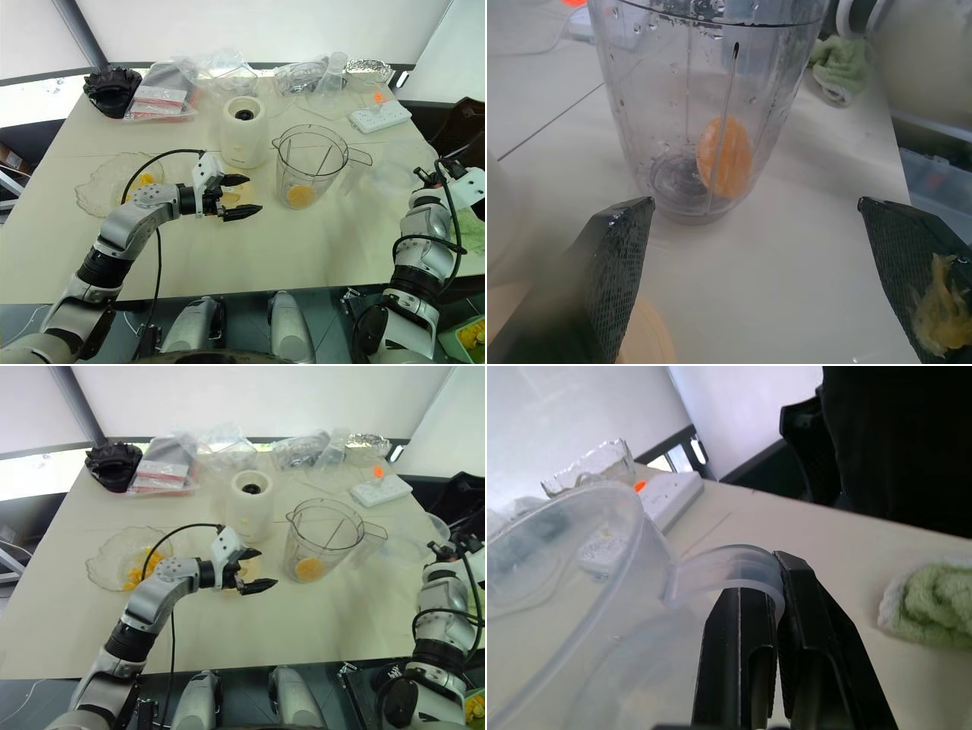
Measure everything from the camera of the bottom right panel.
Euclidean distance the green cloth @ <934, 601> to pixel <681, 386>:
35.2 inches
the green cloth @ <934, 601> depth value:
6.2 inches
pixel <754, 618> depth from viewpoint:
2.5 inches
